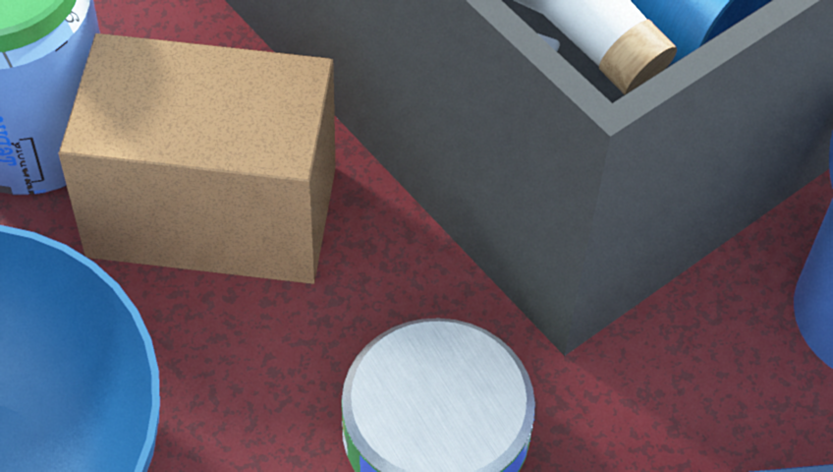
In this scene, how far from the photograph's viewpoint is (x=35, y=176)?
78.3cm

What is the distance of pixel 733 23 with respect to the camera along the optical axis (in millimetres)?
784

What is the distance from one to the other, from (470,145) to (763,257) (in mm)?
171

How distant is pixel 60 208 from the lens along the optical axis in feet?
2.614

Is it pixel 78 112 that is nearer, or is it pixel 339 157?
pixel 78 112

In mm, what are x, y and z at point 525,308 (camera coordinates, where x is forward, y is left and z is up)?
(766, -52, -34)

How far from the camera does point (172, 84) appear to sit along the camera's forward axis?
73.3 cm

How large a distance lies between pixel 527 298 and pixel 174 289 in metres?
0.169

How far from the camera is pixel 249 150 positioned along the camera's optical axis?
0.713 m

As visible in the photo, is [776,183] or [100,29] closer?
[776,183]

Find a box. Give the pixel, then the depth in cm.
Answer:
[201, 157], 71.1 cm

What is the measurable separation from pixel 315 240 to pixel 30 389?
14.8cm

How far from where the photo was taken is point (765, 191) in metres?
0.783

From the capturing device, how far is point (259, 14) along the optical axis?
2.774 ft

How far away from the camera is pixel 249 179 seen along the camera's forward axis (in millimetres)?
710

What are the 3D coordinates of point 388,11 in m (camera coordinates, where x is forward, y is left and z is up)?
(0.718, 0.013, 0.100)

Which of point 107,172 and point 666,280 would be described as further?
point 666,280

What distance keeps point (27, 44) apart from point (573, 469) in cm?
30.9
